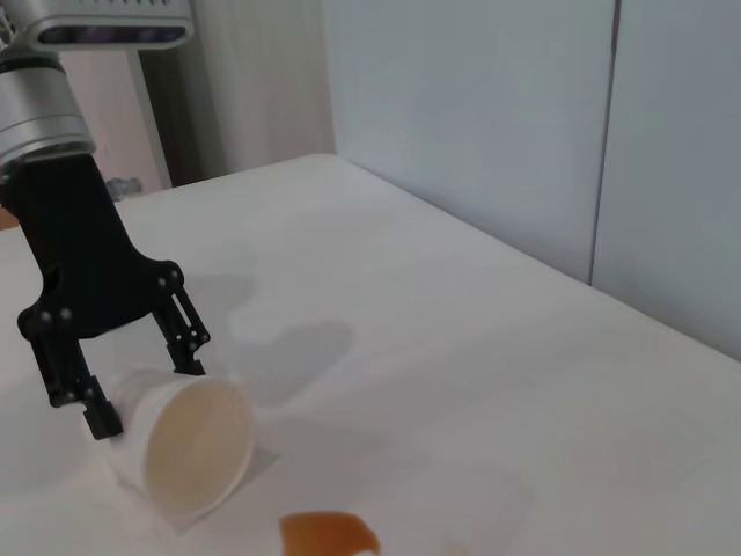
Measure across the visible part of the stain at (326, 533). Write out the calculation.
Physical size: about 4.8 cm
Opposite edges: (281, 533), (373, 533)
Size in pixels = 373 - 281 = 92 px
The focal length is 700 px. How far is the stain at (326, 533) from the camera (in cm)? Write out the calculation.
Depth = focal length * physical size / size in pixels = 700 * 4.8 / 92 = 36.5 cm
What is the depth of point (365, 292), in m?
0.596
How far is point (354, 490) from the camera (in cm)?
39.9
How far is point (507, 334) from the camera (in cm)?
53.2
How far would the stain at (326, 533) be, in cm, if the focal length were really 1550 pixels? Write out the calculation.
Depth = focal length * physical size / size in pixels = 1550 * 4.8 / 92 = 80.9 cm
